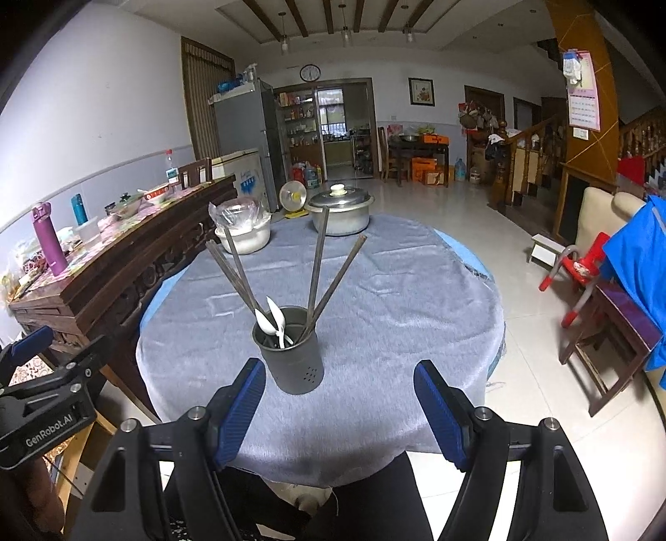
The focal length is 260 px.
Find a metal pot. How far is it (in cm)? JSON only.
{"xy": [350, 203], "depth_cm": 71.0}
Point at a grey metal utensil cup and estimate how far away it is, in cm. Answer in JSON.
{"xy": [296, 367], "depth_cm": 30.2}
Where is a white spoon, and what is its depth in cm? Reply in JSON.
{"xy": [264, 323], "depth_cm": 29.7}
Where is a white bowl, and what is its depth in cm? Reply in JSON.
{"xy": [250, 241], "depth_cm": 71.1}
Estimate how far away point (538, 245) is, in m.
1.543
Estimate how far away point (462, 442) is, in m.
0.063
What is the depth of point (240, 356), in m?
0.405
